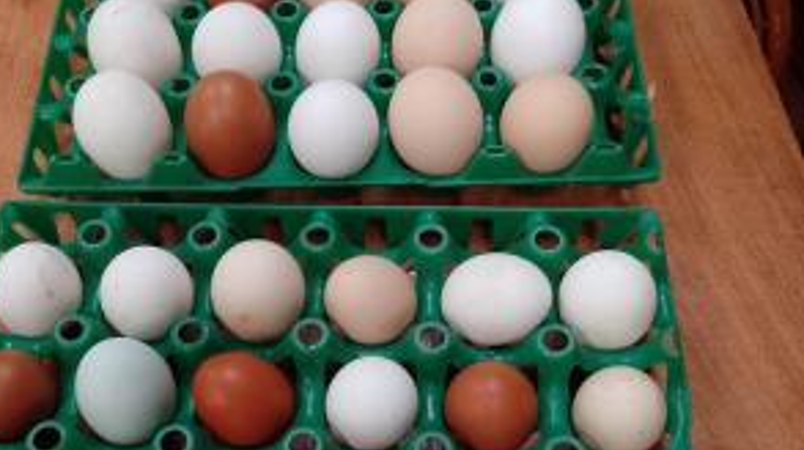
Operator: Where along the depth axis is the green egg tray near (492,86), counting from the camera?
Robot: approximately 0.60 meters
